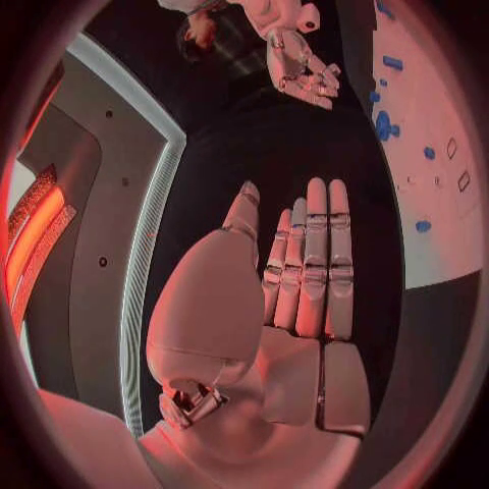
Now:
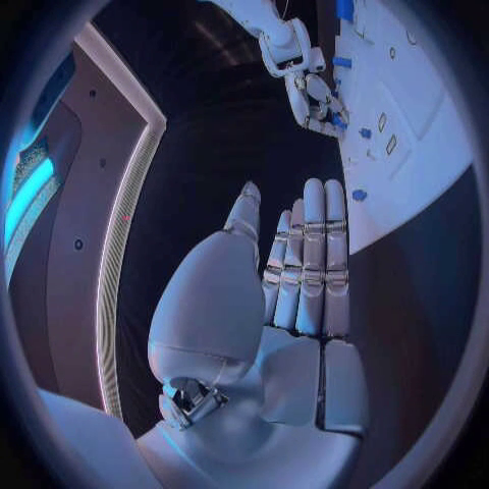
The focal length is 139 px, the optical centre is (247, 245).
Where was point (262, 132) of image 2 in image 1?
[289, 142]
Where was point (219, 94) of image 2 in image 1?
[238, 104]
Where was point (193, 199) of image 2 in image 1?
[219, 217]
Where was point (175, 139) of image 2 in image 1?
[197, 154]
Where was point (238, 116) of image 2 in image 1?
[261, 126]
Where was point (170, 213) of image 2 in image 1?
[196, 232]
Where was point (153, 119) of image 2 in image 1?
[173, 136]
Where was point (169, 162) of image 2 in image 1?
[192, 179]
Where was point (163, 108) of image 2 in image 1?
[182, 124]
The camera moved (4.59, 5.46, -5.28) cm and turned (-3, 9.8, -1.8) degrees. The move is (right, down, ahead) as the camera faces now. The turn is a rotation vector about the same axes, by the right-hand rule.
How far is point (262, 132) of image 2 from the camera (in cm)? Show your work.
Same point in image 1: (289, 142)
Lens distortion: too large to triangulate
Depth by eye ~ 76.7 cm
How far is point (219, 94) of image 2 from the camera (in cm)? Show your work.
Same point in image 1: (238, 104)
Lens distortion: too large to triangulate
Depth by eye ~ 94.8 cm
